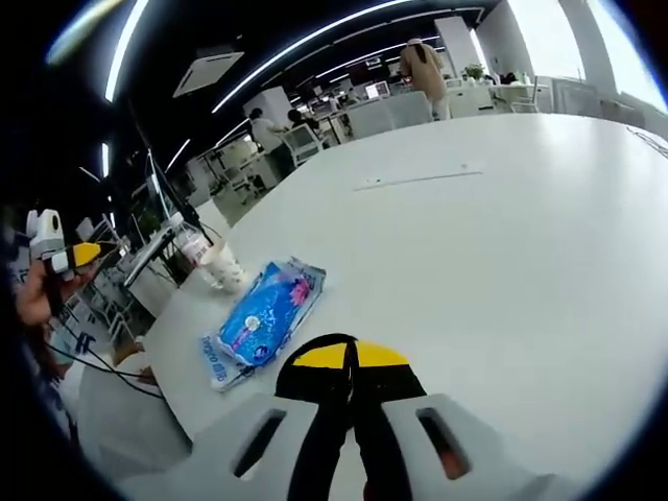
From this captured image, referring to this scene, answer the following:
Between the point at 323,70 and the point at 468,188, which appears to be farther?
the point at 323,70

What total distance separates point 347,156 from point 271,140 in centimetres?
316.0

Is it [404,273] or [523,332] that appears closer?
[523,332]

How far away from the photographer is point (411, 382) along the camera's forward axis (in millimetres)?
65

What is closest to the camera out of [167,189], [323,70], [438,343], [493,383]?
[493,383]

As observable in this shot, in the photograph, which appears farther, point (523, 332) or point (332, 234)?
point (332, 234)

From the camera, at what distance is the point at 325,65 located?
495.9 centimetres

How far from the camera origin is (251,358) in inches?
8.65

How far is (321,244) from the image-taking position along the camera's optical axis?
1.246ft

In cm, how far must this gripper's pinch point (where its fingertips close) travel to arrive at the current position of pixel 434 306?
11.2

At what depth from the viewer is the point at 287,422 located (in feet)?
0.15

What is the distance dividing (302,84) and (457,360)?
4070 mm

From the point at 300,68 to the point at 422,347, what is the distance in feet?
22.60

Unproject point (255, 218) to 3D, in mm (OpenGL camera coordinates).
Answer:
(-284, 83, -668)

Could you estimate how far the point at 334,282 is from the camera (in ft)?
0.96

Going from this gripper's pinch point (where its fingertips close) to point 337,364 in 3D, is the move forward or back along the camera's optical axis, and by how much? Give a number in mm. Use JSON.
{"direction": "back", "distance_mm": 45}

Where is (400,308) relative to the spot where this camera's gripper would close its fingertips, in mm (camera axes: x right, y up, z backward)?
(49, -12, -94)

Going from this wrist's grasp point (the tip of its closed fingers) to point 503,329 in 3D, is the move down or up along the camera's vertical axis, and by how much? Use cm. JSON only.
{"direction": "down", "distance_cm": 2.1}

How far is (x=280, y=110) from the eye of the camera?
14.786 feet

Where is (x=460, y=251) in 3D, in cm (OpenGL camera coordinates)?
(14.4, -0.8, -24.4)

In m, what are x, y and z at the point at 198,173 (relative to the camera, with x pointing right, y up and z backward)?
(-3.626, 1.769, -4.463)

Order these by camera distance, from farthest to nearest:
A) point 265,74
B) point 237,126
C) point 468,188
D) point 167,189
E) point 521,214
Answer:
point 237,126 → point 265,74 → point 167,189 → point 468,188 → point 521,214

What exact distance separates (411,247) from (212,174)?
18.895 feet

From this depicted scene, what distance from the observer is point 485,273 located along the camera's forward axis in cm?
20.3

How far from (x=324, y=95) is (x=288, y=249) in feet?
12.35

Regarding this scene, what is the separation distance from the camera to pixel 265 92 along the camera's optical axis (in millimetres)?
4236

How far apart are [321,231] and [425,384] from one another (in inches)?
12.80
